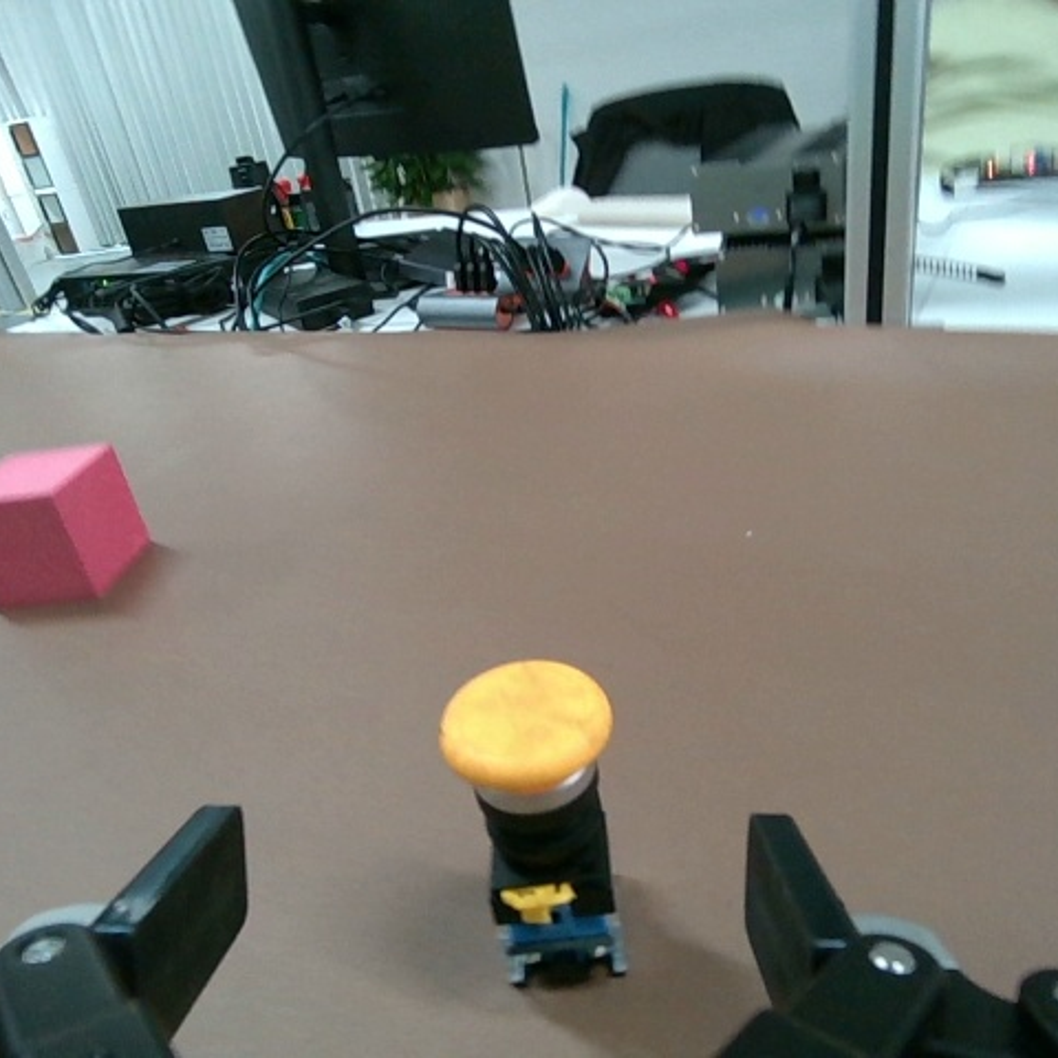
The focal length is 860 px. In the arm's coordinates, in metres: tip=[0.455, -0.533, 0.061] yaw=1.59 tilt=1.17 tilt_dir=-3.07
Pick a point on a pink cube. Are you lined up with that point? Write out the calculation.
Pink cube: at (47, 527)
Going straight down, the gripper lands at: (548, 1054)
Offset right in the image: about -0.230 m
Offset up in the image: about 0.239 m
Image right, in the arm's axes = (cos(yaw), sin(yaw)) = (cos(1.59), sin(1.59)) = (-0.019, 1.000)
Image up, in the arm's axes = (-sin(yaw), cos(yaw)) = (-1.000, -0.019)
Move = offset right * image right + offset up * image up = -0.230 * (-0.019, 1.000) + 0.239 * (-1.000, -0.019) = (-0.235, -0.235) m
New position = tip + move = (0.455, -0.533) + (-0.235, -0.235) = (0.220, -0.768) m
Length of the move = sqrt((-0.235)^2 + (-0.235)^2) = 0.332 m
Lined up (within 0.02 m)? 0.332 >= 0.02, so no
